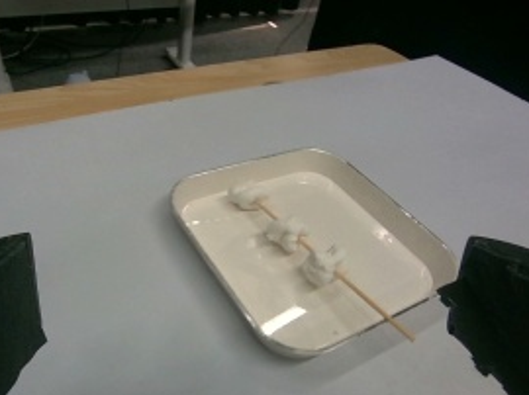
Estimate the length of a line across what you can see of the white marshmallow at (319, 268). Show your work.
Actual size ≈ 2.5 cm
Edge pixels: (309, 279), (338, 250)
Apparent size = sqrt((338 - 309)^2 + (279 - 250)^2) = 41 px
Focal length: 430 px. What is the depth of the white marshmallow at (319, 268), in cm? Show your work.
Distance from the camera = focal length * actual size / apparent size = 430 * 2.5 / 41 = 26.2 cm
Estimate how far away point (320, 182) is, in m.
0.34
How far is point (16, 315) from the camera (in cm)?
8.0
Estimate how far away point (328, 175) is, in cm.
34.0
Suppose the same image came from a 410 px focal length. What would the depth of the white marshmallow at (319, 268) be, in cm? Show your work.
Distance from the camera = focal length * actual size / apparent size = 410 * 2.5 / 41 = 25.0 cm
